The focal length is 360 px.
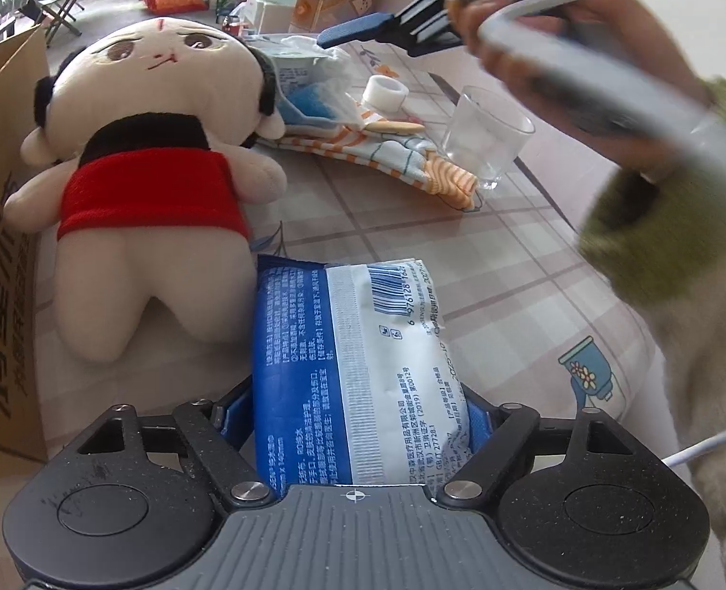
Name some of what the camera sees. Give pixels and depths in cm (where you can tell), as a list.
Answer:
- green sleeve (644, 225)
- checked tablecloth (523, 283): 25.2 cm
- soft blue-and-white packet (356, 331): 12.1 cm
- cardboard box (0, 253)
- striped orange-and-white cloth (404, 153): 25.8 cm
- white tape roll (384, 93): 34.0 cm

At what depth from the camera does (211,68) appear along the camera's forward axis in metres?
0.14

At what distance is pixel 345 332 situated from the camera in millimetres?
121

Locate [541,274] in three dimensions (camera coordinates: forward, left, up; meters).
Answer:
(0.266, -0.144, 0.017)

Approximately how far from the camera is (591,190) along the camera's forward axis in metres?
0.45

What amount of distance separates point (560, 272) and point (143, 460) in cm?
31.0

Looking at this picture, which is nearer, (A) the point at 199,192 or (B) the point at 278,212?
(A) the point at 199,192

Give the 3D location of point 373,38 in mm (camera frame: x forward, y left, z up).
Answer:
(197, -8, 171)

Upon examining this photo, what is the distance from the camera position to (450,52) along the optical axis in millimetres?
607

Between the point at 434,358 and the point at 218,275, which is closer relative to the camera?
the point at 434,358

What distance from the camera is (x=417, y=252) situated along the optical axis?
0.24m

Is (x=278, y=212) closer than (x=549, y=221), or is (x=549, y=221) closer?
(x=278, y=212)

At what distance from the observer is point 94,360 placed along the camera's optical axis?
0.12 meters

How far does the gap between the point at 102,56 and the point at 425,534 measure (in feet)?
0.73

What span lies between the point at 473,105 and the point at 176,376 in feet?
0.93

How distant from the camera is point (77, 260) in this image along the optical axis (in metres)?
0.11

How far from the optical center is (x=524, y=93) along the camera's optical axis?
4.53 inches

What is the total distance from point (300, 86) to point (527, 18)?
18.1 centimetres
